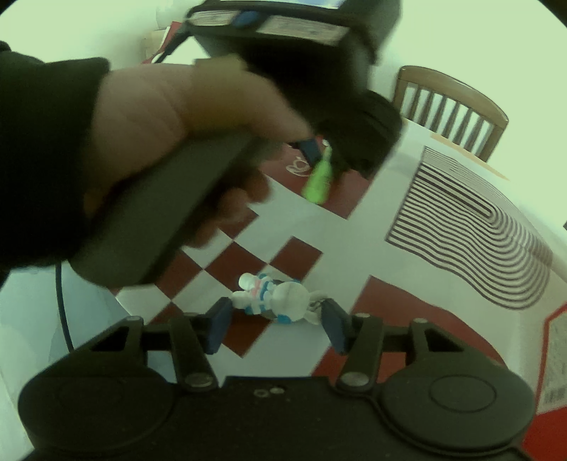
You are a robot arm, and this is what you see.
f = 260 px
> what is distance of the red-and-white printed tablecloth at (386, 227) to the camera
The red-and-white printed tablecloth at (386, 227) lies at roughly 0.219m from the camera.
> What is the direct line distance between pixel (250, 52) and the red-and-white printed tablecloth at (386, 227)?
Going straight from pixel (250, 52) to the red-and-white printed tablecloth at (386, 227) covers 0.182m.
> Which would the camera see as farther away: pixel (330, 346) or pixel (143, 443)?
Of the two, pixel (330, 346) and pixel (143, 443), the farther is pixel (330, 346).
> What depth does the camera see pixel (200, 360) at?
Relative to the camera, pixel (200, 360) sits at a depth of 0.064m.
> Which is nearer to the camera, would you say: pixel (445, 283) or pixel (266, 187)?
Measured from the camera, the closer of pixel (445, 283) and pixel (266, 187) is pixel (266, 187).
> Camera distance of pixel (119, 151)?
The distance between the camera and pixel (119, 151) comes out to 0.069m.
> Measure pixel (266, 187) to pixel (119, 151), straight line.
A straight line from pixel (266, 187) to pixel (119, 151) would be 0.077m long.
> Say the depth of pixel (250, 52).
Pixel (250, 52) appears at a camera distance of 0.088m.
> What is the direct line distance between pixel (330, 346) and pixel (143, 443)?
The distance from pixel (330, 346) to pixel (143, 443) is 0.139m.
